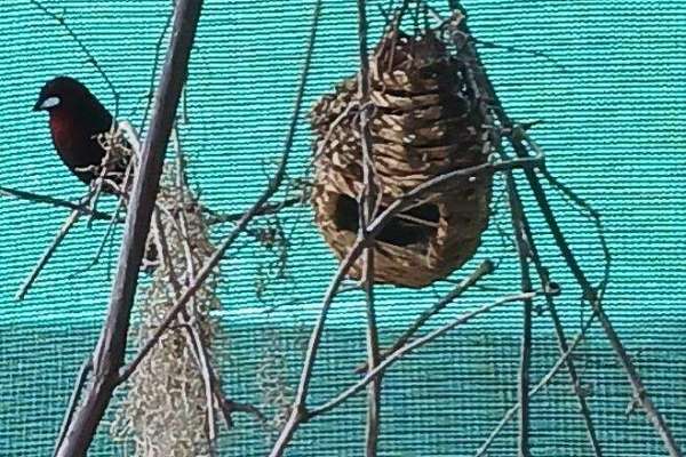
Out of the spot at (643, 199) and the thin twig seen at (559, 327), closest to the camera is the thin twig seen at (559, 327).
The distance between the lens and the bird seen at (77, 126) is 1.54 meters.
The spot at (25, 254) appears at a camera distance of 1.61 meters.
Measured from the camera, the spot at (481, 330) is 1.59 meters away.
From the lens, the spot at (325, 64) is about 1.59 meters away.
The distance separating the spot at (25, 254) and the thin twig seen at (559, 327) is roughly 0.48 meters.
